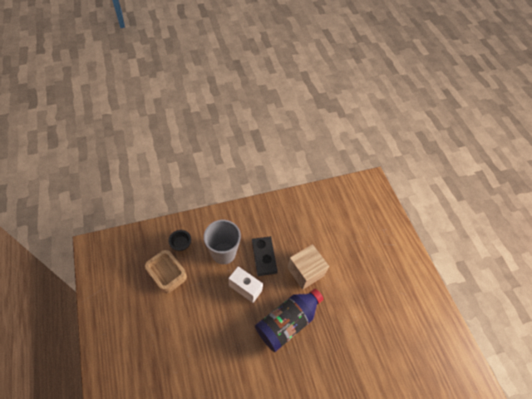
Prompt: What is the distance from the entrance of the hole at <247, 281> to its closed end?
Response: about 1.7cm

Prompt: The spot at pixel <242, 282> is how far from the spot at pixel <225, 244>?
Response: about 11.8cm

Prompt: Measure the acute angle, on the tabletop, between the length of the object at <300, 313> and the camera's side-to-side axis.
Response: about 39°

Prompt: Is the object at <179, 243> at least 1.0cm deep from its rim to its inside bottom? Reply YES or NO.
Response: YES

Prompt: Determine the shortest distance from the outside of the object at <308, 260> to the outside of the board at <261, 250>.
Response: about 2.5cm

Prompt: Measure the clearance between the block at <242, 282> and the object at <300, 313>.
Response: about 4.4cm

